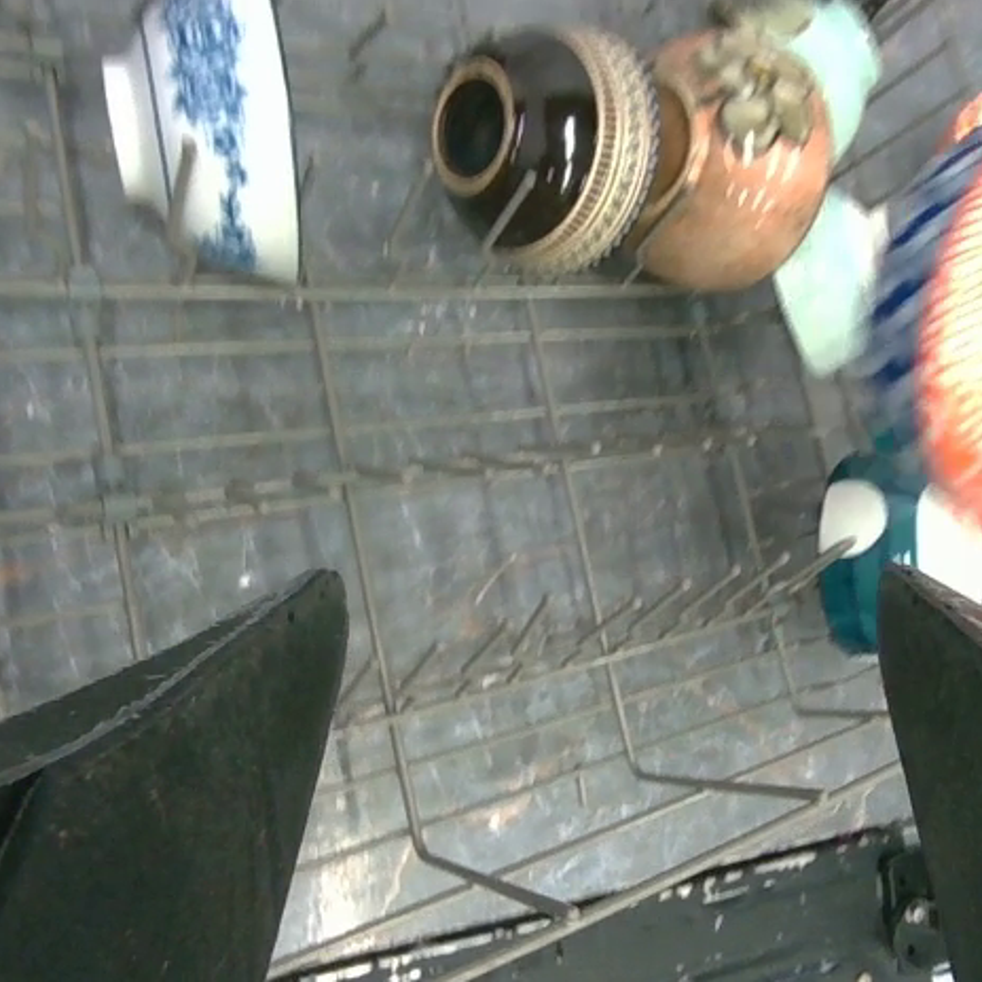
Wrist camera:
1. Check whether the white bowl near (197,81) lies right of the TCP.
No
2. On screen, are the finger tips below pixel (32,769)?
No.
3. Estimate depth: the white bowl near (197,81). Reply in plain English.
Estimated at 30.1 cm.
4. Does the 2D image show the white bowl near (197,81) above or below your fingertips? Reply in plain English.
The white bowl near (197,81) appears above the fingertips in the 2D image.
